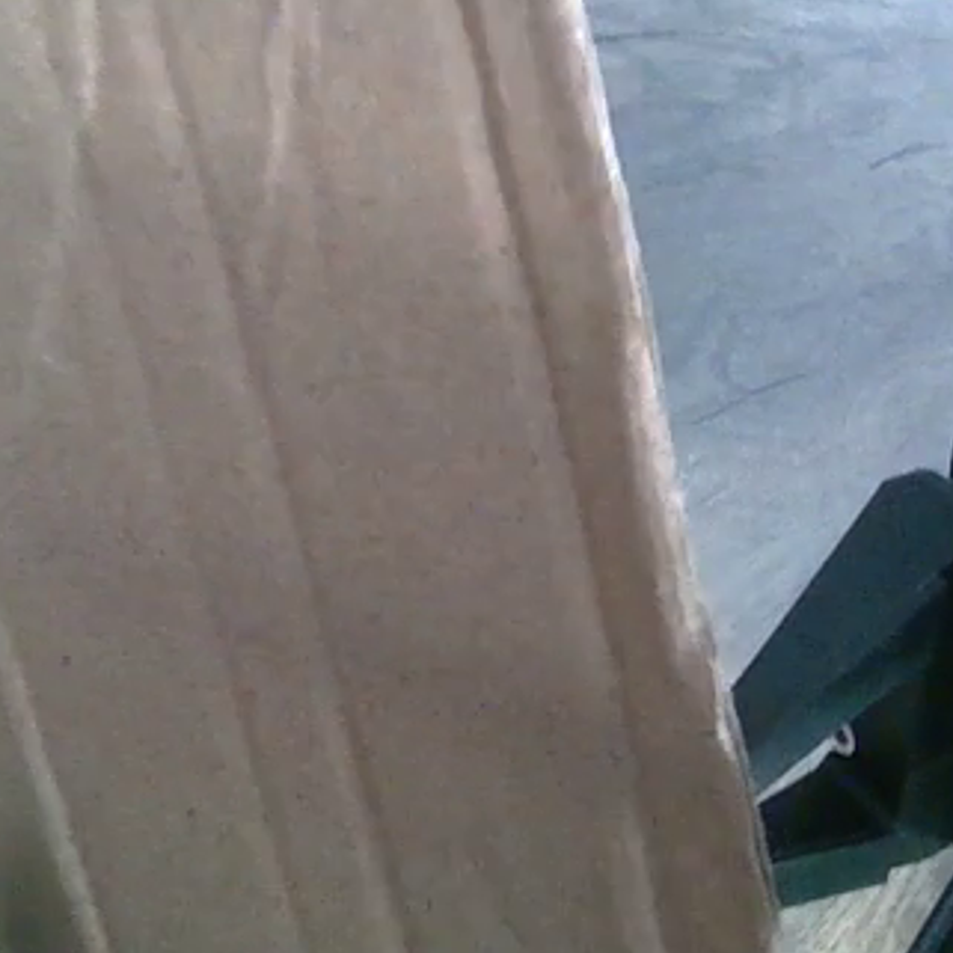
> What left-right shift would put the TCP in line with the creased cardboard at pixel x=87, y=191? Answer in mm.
28 mm left.
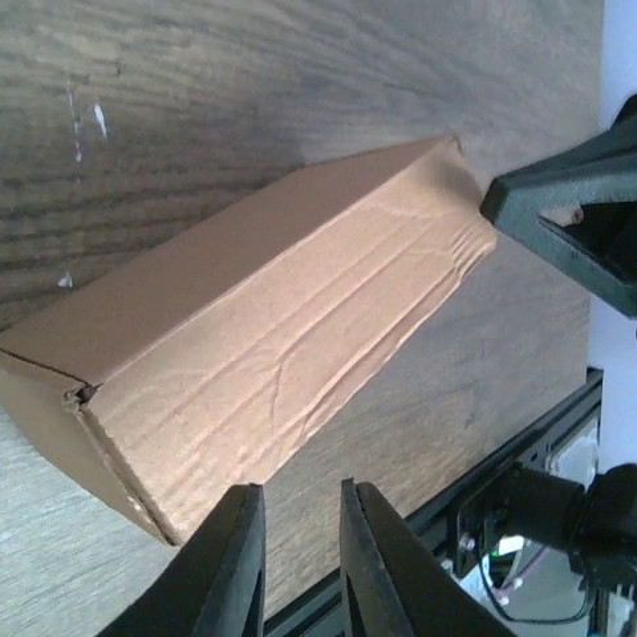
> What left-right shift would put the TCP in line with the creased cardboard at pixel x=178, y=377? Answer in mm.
30 mm left.
